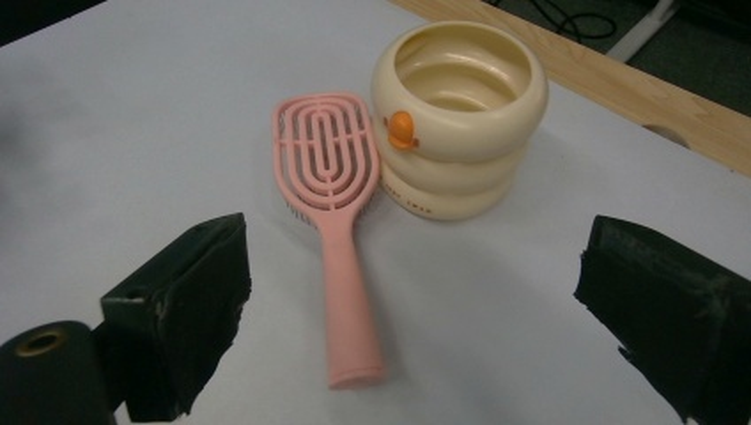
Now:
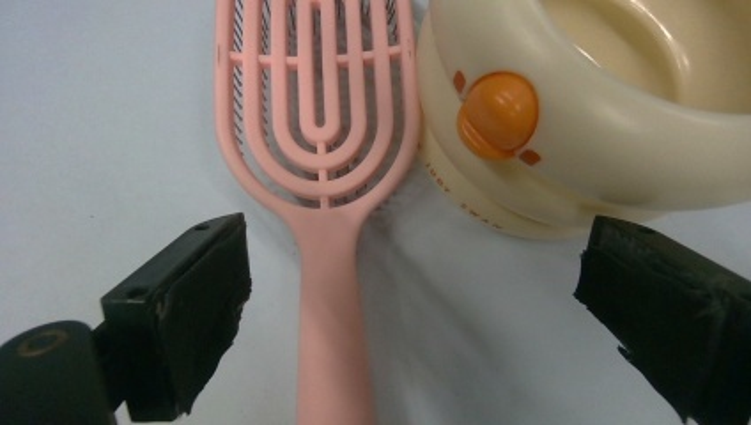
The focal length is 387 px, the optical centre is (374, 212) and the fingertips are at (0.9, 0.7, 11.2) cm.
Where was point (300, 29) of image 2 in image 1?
[313, 128]
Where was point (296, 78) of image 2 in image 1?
[313, 151]
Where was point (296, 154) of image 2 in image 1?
[316, 184]
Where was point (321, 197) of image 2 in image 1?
[330, 204]
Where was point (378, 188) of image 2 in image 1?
[360, 196]
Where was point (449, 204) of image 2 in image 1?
[403, 211]
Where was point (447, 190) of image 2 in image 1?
[398, 196]
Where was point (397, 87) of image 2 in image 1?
[365, 148]
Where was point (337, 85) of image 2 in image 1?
[334, 151]
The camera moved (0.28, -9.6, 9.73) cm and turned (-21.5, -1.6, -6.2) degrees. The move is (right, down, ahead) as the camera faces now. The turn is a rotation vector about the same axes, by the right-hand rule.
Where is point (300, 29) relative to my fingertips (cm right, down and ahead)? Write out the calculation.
In image 1: (313, 128)
Lens distortion: small
Without the rotation = (313, 128) rotated by (21.5, 1.6, 6.2) degrees = (334, -53)
Shift in y = -53 - 29 = -82 px
Pixels from centre = -53 - 212 = -265 px
Depth = (focal length * move down - pixels from centre * move ahead) / shift = (387 * (-9.6) - (-265) * 9.73) / (-82) = (-3715.2 - (-2578.45)) / (-82) = -1136.75 / (-82) = 13.9 cm
Right of the camera = (x - centre x) * depth / focal length = (300 - 374) * 13.9 / 387 = -2.7 cm
Down from the camera = (y - centre y) * depth / focal length = (29 - 212) * 13.9 / 387 = -6.6 cm
Offset = (right, down, depth) - fingertips = (-2.7, -6.6, 13.9) - (0.9, 0.7, 11.2) = (-3.6, -7.3, 2.7) cm
If I closed now, would that point be between the fingertips? no
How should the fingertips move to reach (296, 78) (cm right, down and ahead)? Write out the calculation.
In image 1: (313, 151)
Lens distortion: small
Without the rotation = (313, 151) rotated by (21.5, 1.6, 6.2) degrees = (333, -22)
Shift in y = -22 - 78 = -100 px
Pixels from centre = -22 - 212 = -234 px
Depth = (focal length * move down - pixels from centre * move ahead) / shift = (387 * (-9.6) - (-234) * 9.73) / (-100) = (-3715.2 - (-2276.82)) / (-100) = -1438.38 / (-100) = 14.4 cm
Right of the camera = (x - centre x) * depth / focal length = (296 - 374) * 14.4 / 387 = -2.9 cm
Down from the camera = (y - centre y) * depth / focal length = (78 - 212) * 14.4 / 387 = -5.0 cm
Offset = (right, down, depth) - fingertips = (-2.9, -5.0, 14.4) - (0.9, 0.7, 11.2) = (-3.8, -5.7, 3.2) cm
If I closed now, would that point be between the fingertips? no
